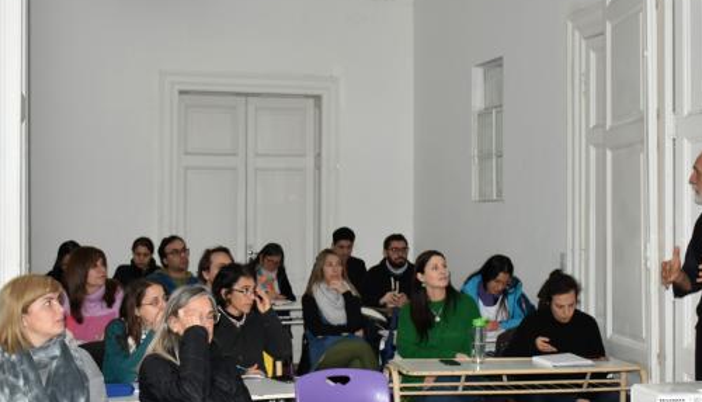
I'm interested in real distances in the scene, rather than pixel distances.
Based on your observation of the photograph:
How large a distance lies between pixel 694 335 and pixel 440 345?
1.33 metres

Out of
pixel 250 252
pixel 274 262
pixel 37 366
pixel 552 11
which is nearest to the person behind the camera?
pixel 37 366

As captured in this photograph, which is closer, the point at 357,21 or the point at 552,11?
the point at 552,11

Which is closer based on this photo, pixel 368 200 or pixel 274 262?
pixel 274 262

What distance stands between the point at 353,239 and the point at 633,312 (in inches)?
138

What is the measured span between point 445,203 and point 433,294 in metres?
3.45

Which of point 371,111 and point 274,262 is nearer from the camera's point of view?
point 274,262

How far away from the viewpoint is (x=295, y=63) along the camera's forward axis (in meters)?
9.32

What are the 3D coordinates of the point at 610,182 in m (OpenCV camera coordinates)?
(1.54, -0.11, 5.74)

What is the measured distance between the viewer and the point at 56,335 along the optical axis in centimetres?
325

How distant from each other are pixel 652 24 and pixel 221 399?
2969 millimetres

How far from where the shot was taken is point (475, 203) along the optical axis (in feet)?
26.0

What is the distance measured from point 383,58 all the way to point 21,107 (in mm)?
5836

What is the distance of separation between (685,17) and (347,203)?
513 cm

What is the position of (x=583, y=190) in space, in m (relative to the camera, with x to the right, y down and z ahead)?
(1.48, -0.07, 6.17)

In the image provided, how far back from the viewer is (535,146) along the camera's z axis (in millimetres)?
6862

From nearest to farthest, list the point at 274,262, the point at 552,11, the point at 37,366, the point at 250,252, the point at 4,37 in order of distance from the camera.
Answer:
the point at 37,366, the point at 4,37, the point at 552,11, the point at 274,262, the point at 250,252

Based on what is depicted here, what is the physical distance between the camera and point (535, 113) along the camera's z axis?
6.89 m

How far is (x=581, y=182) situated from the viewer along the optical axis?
6.19 meters

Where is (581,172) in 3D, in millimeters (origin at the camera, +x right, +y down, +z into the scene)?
(1481, -184, 6198)

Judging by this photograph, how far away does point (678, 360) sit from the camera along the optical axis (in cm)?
461

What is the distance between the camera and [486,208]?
7.70 meters

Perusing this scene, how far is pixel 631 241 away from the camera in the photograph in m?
5.46
